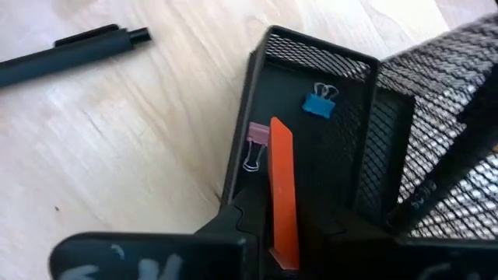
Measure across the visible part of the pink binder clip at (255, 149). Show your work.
Actual span ≈ 2.5 cm
Edges: (252, 171), (260, 124)
Span in the image = √((260 - 252)² + (171 - 124)²) = 48 px
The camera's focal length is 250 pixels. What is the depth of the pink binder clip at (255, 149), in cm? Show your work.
Distance = focal length · actual span / span in the image = 250 · 2.5 / 48 = 13.0 cm
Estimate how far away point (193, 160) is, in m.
0.132
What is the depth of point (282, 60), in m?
0.129
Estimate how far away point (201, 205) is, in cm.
13.3
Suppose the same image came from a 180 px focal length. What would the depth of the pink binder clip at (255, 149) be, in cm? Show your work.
Distance = focal length · actual span / span in the image = 180 · 2.5 / 48 = 9.4 cm
